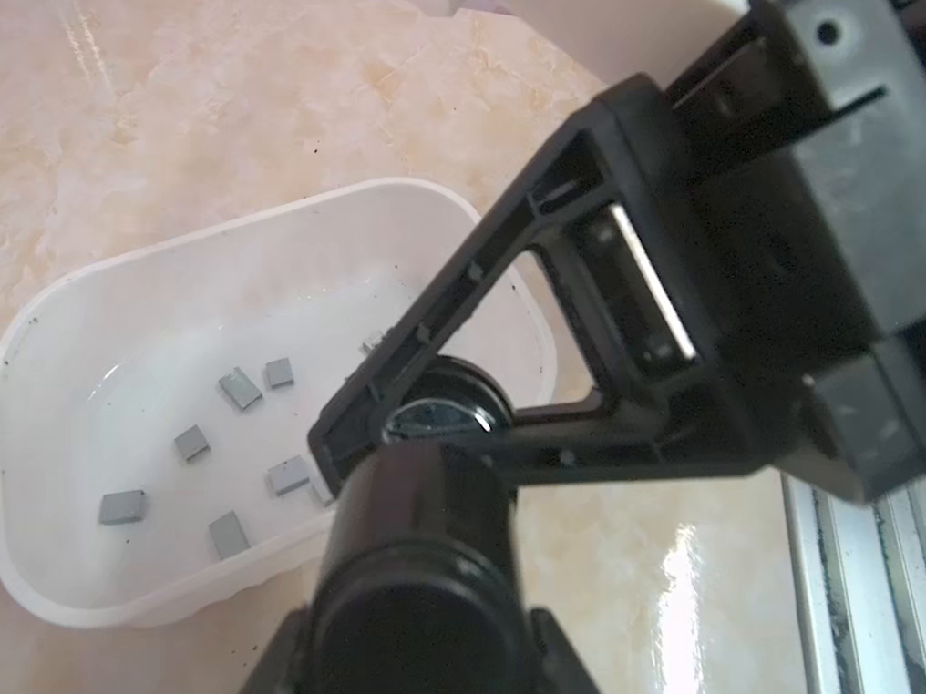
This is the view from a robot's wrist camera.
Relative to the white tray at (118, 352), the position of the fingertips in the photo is lower.
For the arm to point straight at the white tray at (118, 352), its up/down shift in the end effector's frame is 91 mm down.
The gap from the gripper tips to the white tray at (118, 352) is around 293 mm.
